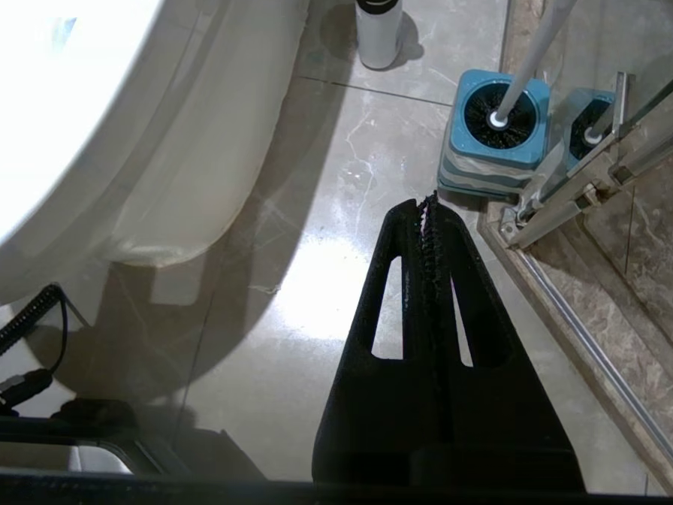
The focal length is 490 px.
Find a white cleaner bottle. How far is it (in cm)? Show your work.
Location: (386, 49)
Edges: (356, 19), (401, 19)
Span in pixels = 401 - 356 = 45 px
Actual span ≈ 5.6 cm
Distance from the camera = focal length · actual span / span in pixels = 490 · 5.6 / 45 = 61.0 cm
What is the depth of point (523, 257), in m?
0.585
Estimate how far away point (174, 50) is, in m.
0.312
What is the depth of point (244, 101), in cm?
58.3
